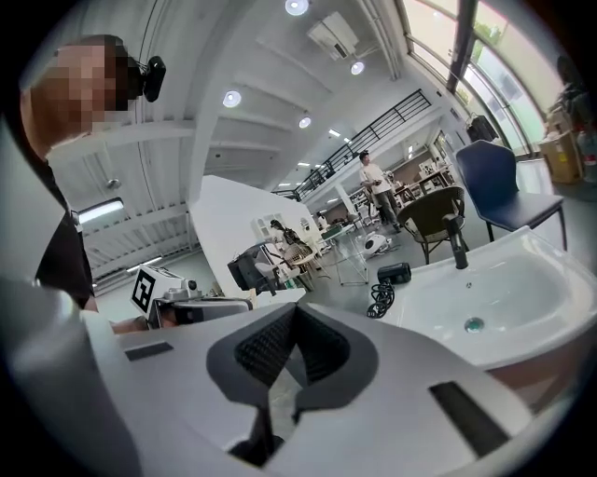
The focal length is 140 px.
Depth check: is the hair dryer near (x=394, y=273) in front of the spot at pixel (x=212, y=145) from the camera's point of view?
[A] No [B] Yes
[B]
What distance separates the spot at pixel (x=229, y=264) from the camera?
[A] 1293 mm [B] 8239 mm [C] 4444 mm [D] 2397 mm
[D]
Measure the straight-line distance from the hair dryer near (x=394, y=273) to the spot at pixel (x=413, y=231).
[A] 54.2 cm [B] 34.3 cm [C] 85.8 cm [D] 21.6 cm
[C]
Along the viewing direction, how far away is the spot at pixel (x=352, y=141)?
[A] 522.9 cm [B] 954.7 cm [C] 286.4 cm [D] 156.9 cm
[A]
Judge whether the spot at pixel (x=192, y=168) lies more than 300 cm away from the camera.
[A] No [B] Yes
[A]
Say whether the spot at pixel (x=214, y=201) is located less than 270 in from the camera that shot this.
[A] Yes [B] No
[A]
